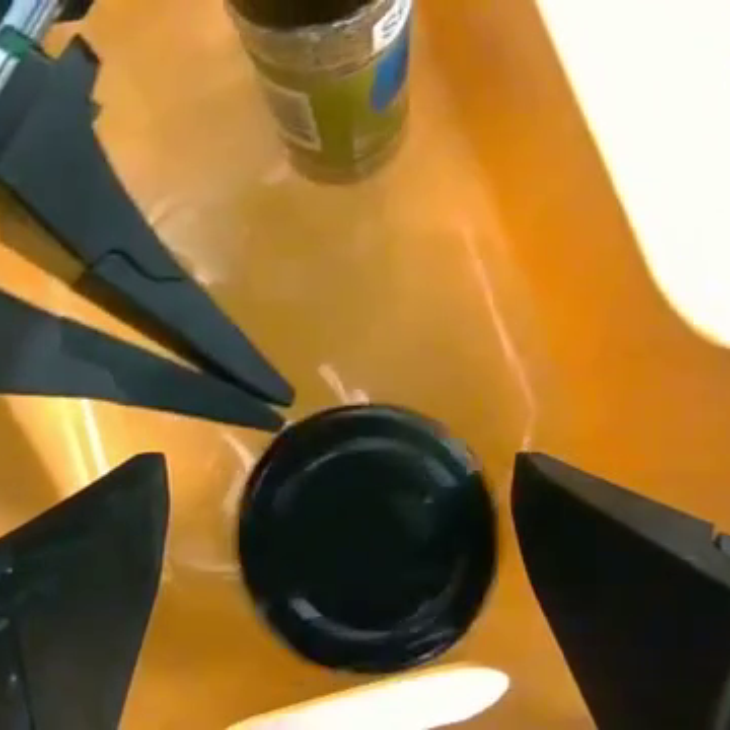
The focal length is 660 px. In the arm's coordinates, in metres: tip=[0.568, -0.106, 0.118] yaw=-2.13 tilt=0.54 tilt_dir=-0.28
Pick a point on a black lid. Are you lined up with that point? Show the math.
Black lid: pixel (370, 534)
Where the gripper would land: (350, 477)
Offset right in the image ≈ 0.003 m
Offset up in the image ≈ -0.010 m
Image right, in the arm's axes = (cos(yaw), sin(yaw)) = (cos(-2.13), sin(-2.13)) = (-0.531, -0.848)
Image up, in the arm's axes = (-sin(yaw), cos(yaw)) = (0.848, -0.531)
Move = offset right × image right + offset up × image up = 0.003 × (-0.531, -0.848) + (-0.010) × (0.848, -0.531) = (-0.010, 0.003) m
Target = tip + move = (0.568, -0.106) + (-0.010, 0.003) = (0.558, -0.103) m
Length of the move = √((-0.010)² + 0.003²) = 0.010 m
Lined up (within 0.02 m)? 0.010 < 0.02, so yes
